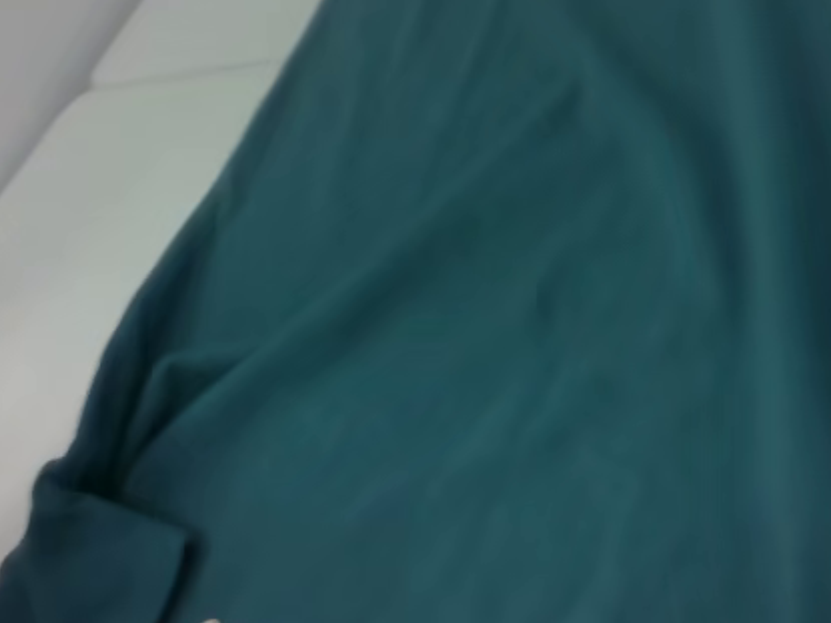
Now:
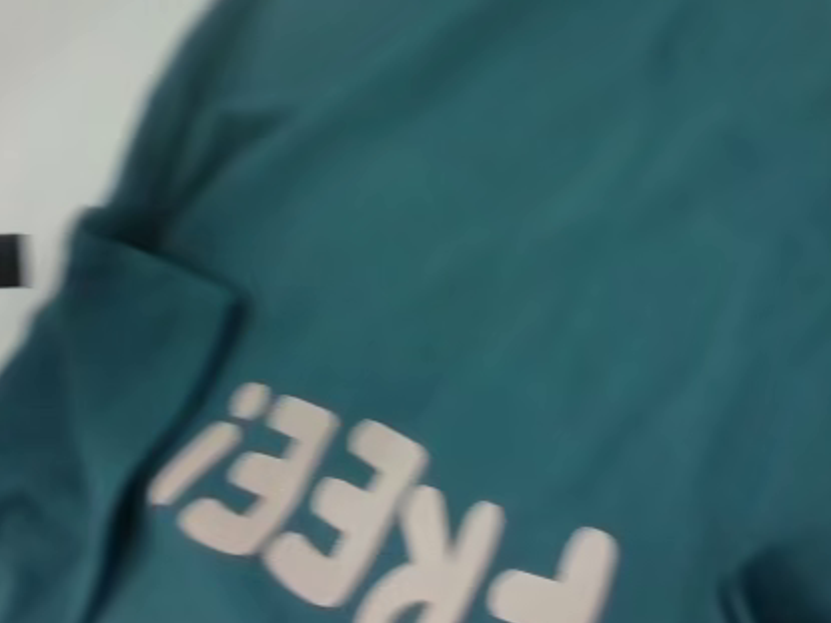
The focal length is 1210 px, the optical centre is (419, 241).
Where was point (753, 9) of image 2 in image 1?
[607, 267]
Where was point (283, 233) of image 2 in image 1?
[229, 476]
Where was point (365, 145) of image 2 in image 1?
[298, 392]
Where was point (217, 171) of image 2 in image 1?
[170, 420]
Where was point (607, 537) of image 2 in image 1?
out of view
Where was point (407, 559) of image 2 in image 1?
out of view
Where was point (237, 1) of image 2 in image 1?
[184, 262]
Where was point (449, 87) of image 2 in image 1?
[367, 338]
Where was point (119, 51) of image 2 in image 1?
[80, 309]
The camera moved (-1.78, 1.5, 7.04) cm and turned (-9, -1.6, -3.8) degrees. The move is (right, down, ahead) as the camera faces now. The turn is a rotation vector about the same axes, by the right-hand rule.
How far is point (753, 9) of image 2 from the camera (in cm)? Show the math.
Match in image 1: (607, 267)
Lens distortion: small
Corrected for the turn = (607, 267) rotated by (9, 1.6, 3.8) degrees = (648, 89)
Parallax in x = 648 - 753 = -105 px
Pixels from centre = 648 - 419 = 229 px
Depth = (focal length * move right - pixels from centre * move ahead) / parallax = (1210 * (-1.78) - 229 * 7.04) / (-105) = (-2153.8 - 1612.16) / (-105) = -3765.96 / (-105) = 35.9 cm
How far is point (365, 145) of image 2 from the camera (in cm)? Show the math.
Match in image 1: (298, 392)
Lens distortion: small
Corrected for the turn = (298, 392) rotated by (9, 1.6, 3.8) degrees = (329, 194)
Parallax in y = 194 - 145 = 49 px
Pixels from centre = 194 - 241 = -47 px
Depth = (focal length * move down - pixels from centre * move ahead) / parallax = (1210 * 1.5 - (-47) * 7.04) / 49 = (1815 - (-330.88)) / 49 = 2145.88 / 49 = 43.8 cm
